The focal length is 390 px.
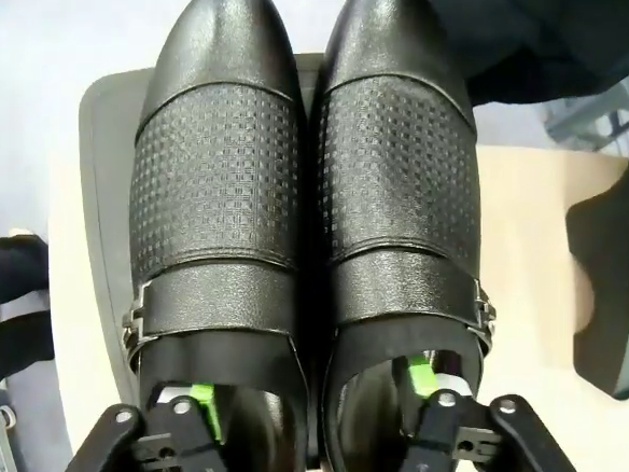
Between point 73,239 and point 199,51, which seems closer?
point 199,51

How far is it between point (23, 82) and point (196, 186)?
1.543m

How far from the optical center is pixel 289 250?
0.127 metres

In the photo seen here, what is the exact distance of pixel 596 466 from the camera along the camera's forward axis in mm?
302

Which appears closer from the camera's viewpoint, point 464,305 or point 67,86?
point 464,305

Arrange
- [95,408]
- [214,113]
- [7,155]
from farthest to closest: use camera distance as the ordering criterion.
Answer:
[7,155], [95,408], [214,113]

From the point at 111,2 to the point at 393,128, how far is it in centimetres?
153.3

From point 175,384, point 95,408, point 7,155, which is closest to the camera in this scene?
point 175,384

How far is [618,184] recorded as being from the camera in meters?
0.253

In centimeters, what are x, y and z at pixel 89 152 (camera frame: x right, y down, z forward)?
(-12.7, -4.8, 19.3)

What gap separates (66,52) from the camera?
111.6 centimetres

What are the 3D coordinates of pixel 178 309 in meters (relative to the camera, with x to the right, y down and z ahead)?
(-0.041, 0.022, 0.112)

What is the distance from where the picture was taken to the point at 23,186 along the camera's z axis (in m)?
1.062

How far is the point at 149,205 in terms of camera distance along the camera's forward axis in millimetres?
129

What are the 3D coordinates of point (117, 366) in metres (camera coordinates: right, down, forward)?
(-0.118, 0.078, 0.205)

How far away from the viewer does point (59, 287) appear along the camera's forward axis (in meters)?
0.292

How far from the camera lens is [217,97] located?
12.8cm

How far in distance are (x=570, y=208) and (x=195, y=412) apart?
0.367 meters

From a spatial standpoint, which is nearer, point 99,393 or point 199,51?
point 199,51

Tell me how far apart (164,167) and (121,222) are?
0.297 ft

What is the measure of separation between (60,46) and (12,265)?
33.94 inches

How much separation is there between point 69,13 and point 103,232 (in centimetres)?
151.9

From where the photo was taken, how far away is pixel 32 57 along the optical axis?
110.6 cm
